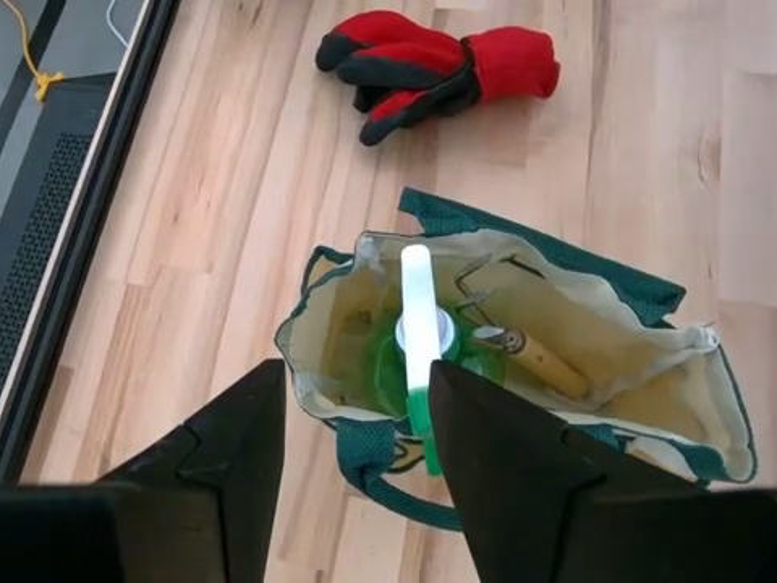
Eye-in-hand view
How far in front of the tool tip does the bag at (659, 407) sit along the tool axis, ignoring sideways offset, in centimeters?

10.7 cm

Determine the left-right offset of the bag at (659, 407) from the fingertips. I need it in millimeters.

right 145 mm

